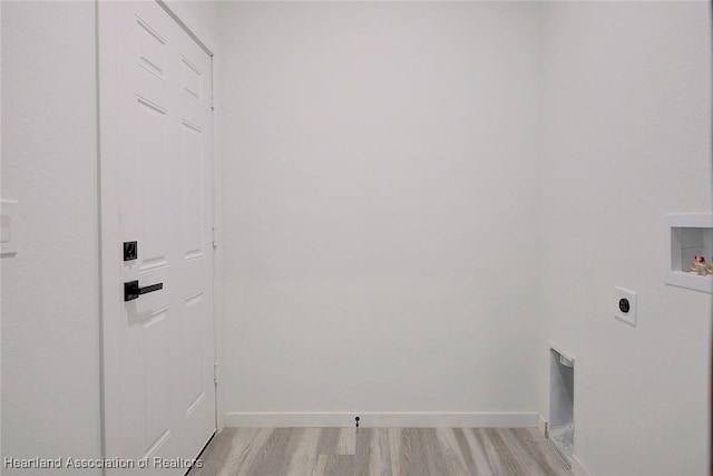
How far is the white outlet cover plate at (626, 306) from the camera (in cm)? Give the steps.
Opposite edges: (626, 288), (625, 322)
Physical span ≈ 12.8 cm
Span in the image = √((626 − 625)² + (322 − 288)²) = 34 px
Focal length ≈ 410 px
Depth = focal length × physical span ÷ span in the image = 410 × 12.8 ÷ 34 = 154.4 cm
